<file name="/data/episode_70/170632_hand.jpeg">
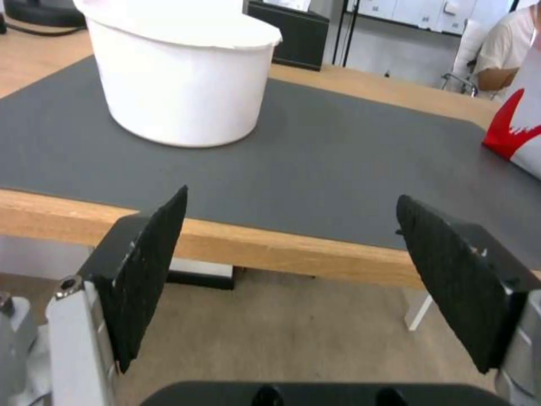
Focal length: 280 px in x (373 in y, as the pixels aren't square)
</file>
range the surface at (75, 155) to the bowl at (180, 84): 0.114 metres
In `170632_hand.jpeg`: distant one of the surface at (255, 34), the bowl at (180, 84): the surface at (255, 34)
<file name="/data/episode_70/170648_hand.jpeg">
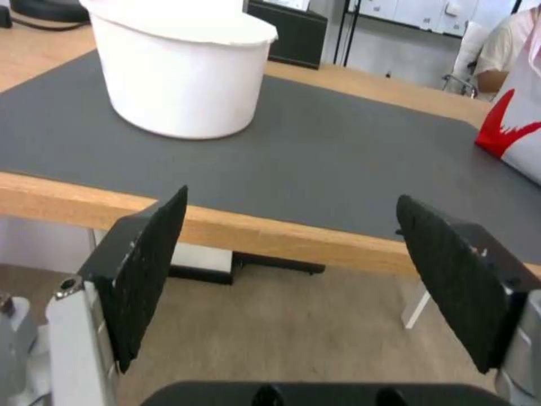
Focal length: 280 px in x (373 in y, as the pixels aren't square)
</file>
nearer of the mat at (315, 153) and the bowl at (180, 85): the bowl
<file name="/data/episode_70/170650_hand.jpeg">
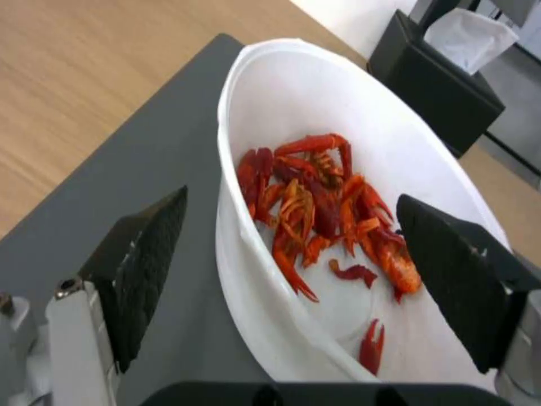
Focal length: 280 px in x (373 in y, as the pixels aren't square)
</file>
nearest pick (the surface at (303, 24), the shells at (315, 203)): the shells at (315, 203)
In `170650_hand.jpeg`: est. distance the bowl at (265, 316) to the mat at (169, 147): 0.160 metres
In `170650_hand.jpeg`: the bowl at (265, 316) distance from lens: 0.144 metres
